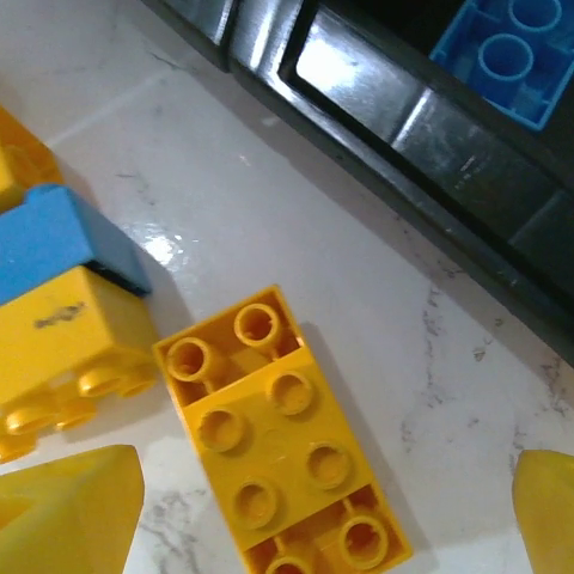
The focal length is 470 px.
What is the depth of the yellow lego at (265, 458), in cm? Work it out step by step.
Physical size ≈ 3.1 cm
Endpoints: (211, 486), (345, 419)
Size in the image = √((345 − 211)² + (486 − 419)²) = 150 px
Distance = focal length × physical size / size in the image = 470 × 3.1 / 150 = 9.7 cm
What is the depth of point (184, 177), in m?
0.136
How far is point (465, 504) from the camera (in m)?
0.112
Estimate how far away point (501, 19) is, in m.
0.116
